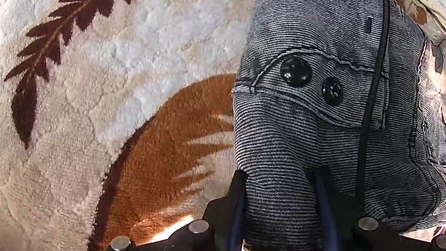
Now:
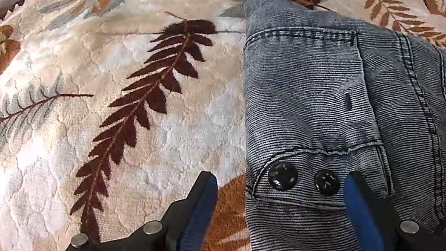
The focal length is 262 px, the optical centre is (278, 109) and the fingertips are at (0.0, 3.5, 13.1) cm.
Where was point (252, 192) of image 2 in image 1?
[252, 84]
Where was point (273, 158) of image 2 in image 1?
[288, 51]
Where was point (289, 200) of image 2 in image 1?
[298, 99]
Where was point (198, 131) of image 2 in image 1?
[183, 20]
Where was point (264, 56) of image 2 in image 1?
out of view
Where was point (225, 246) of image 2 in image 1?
[194, 148]
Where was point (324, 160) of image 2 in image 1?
[335, 67]
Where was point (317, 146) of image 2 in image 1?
[332, 52]
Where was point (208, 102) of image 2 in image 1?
out of view
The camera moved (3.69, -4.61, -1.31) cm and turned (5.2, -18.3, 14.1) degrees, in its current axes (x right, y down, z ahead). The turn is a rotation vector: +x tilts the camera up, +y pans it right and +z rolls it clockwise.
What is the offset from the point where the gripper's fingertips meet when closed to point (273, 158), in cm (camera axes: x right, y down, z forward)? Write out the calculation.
Match in image 1: (288, 51)
Lens distortion: small
Corrected for the turn = (288, 51) rotated by (-5.2, 18.3, -14.1) degrees = (362, 62)
Shift in y = 62 - 158 = -96 px
Pixels from centre = 62 - 109 = -47 px
Depth = (focal length × move down - pixels from centre × move ahead) / shift = (262 × (-4.61) - (-47) × (-1.31)) / (-96) = (-1207.82 - 61.57) / (-96) = -1269.39 / (-96) = 13.2 cm
Right of the camera = (x - centre x) × depth / focal length = (273 - 278) × 13.2 / 262 = -0.3 cm
Down from the camera = (y - centre y) × depth / focal length = (158 - 109) × 13.2 / 262 = 2.5 cm
Offset = (right, down, depth) - fingertips = (-0.3, 2.5, 13.2) - (0.0, 3.5, 13.1) = (-0.3, -1.0, 0.1) cm
Would the fingertips close on that exact spot? yes
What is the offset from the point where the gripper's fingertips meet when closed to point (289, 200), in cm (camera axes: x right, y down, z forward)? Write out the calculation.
Match in image 1: (298, 99)
Lens distortion: small
Corrected for the turn = (298, 99) rotated by (-5.2, 18.3, -14.1) degrees = (386, 107)
Shift in x = 386 - 289 = 97 px
Pixels from centre = 386 - 278 = 108 px
Depth = (focal length × move right - pixels from centre × move ahead) / shift = (262 × 3.69 - 108 × (-1.31)) / 97 = (966.78 - (-141.48)) / 97 = 1108.26 / 97 = 11.4 cm
Right of the camera ≈ 0.5 cm
Down from the camera ≈ 4.2 cm
Offset = (right, down, depth) - fingertips = (0.5, 4.2, 11.4) - (0.0, 3.5, 13.1) = (0.5, 0.7, -1.7) cm
Would the fingertips close on that exact spot? yes
